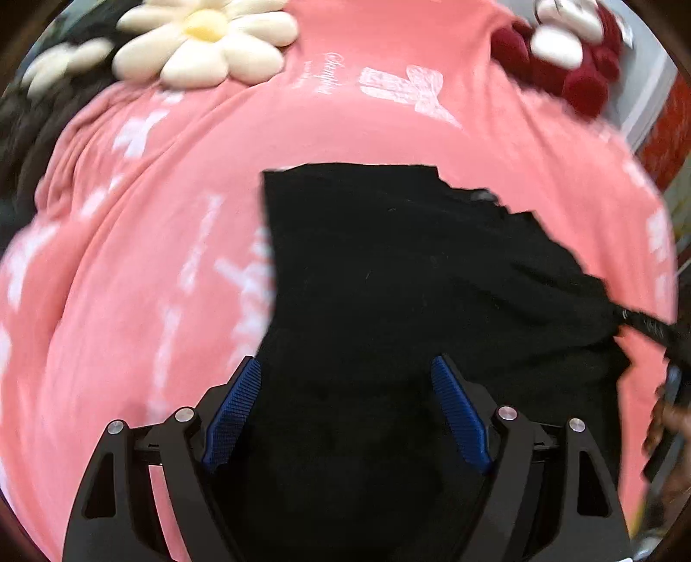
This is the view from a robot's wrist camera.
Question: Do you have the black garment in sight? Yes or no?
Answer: yes

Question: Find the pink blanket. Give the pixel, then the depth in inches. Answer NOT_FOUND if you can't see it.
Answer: <130, 260>, 6.3 inches

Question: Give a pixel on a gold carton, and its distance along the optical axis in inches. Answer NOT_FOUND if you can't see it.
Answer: NOT_FOUND

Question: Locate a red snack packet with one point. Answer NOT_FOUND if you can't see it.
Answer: NOT_FOUND

